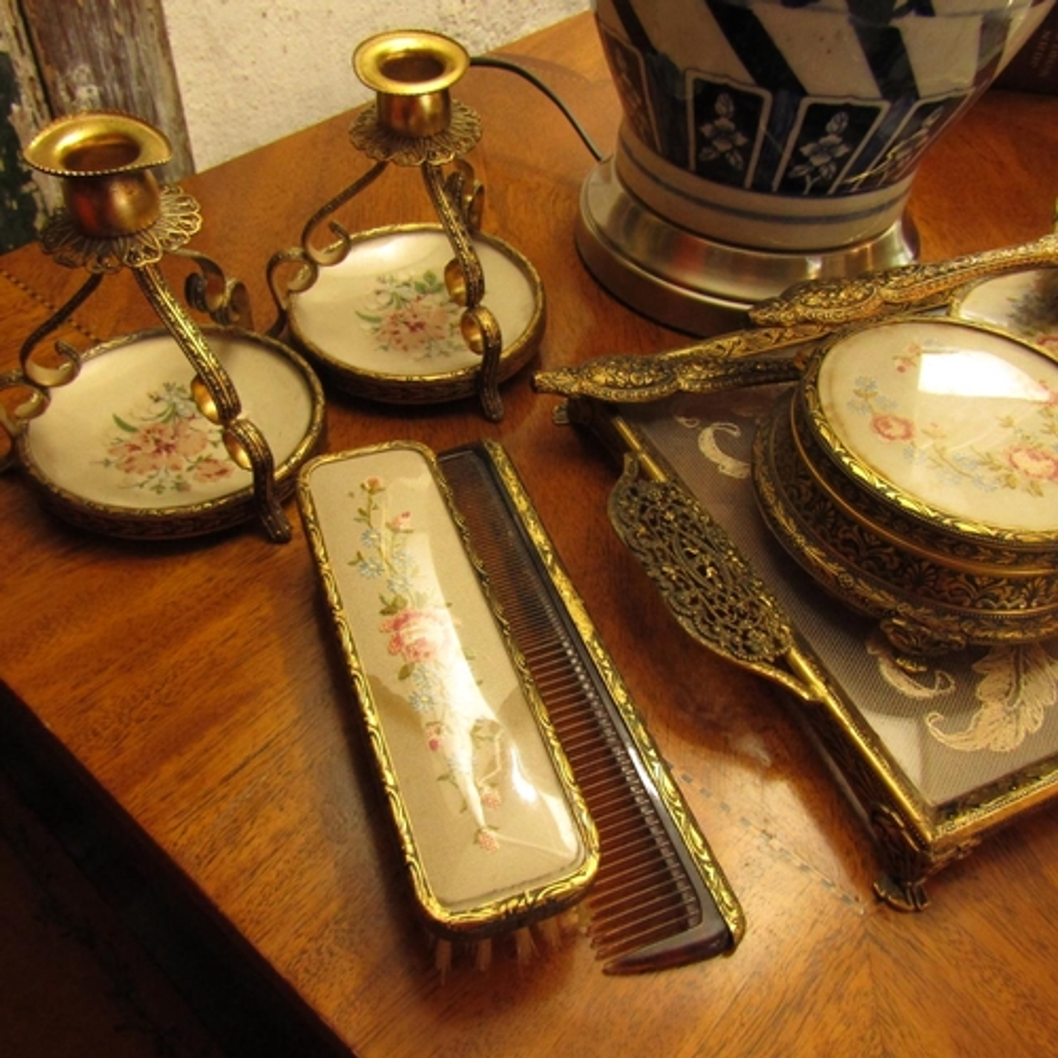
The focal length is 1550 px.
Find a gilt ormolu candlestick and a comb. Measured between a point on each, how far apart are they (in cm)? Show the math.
Gilt ormolu candlestick: pixel (140, 244), depth ≈ 45.0 cm
Comb: pixel (595, 739), depth ≈ 45.2 cm
Difference across the image ≈ 19.6 cm
Depth difference = 45.2 − 45.0 = 0.2 cm
Distance = √(difference across the image² + depth difference²) = √(19.6² + 0.2²) = 19.6 cm
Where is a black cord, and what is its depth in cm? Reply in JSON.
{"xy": [544, 89], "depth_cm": 72.6}
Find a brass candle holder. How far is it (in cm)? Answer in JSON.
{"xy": [413, 293], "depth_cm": 59.7}
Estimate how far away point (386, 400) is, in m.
0.56
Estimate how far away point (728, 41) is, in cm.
50.4
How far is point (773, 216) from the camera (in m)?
0.57
